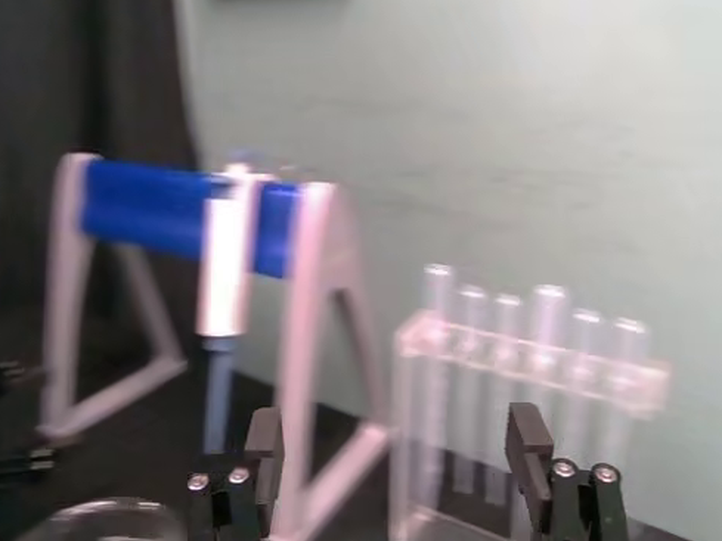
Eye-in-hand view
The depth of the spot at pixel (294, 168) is 93.4 centimetres.
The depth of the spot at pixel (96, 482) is 53.2 centimetres.
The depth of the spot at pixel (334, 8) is 79.5 centimetres.
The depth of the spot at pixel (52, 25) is 78.9 centimetres.
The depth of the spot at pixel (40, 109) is 81.3 centimetres.
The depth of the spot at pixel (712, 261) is 66.4 centimetres.
